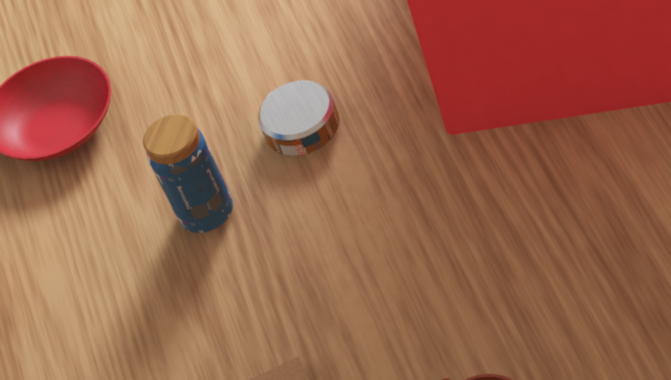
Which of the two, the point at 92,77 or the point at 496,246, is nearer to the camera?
the point at 496,246

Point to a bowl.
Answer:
(52,107)

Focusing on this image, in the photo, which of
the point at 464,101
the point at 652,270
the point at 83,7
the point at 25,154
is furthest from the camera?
the point at 83,7

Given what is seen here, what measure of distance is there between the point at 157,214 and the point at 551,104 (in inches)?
17.24

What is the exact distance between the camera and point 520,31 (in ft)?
5.838

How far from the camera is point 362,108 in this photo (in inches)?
77.05

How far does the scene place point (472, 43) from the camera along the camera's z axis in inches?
70.64

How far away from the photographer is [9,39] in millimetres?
2170

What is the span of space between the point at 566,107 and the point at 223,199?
14.62 inches

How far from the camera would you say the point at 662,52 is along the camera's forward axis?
180.0 cm

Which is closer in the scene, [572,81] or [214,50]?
[572,81]

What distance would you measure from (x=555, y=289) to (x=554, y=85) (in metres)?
0.226

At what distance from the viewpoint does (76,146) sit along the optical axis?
6.524 ft

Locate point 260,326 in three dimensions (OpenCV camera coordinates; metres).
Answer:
(-0.075, 0.137, 1.802)

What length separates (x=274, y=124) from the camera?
192.5 cm

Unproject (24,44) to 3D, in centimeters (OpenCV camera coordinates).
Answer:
(-37.5, -17.5, 215.8)

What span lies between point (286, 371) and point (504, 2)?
0.417m

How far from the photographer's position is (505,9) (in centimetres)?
175.6
